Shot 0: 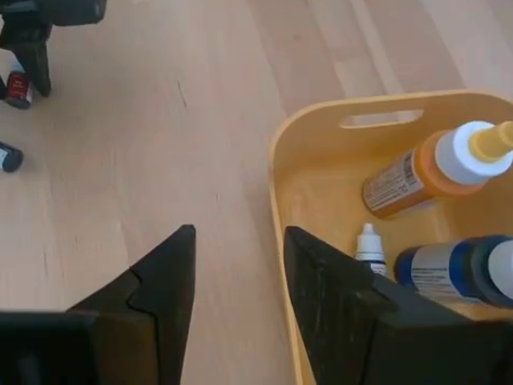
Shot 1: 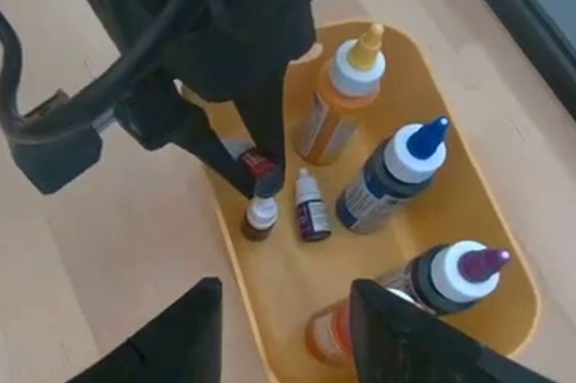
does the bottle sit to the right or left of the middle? Right.
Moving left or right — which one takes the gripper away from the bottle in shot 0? Left.
